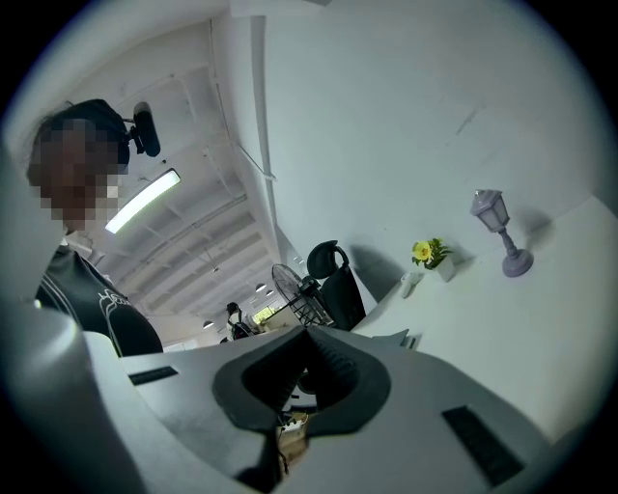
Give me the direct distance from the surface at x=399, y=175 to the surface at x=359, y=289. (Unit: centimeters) 89.2 cm.
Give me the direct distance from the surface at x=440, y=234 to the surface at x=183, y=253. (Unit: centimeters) 460.6 cm.
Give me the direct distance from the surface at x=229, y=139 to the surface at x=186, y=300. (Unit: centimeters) 494.6 cm.
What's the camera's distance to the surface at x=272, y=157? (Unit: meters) 1.097 m.
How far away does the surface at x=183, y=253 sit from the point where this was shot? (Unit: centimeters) 312.8 cm.
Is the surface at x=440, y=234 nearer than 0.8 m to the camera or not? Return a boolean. True
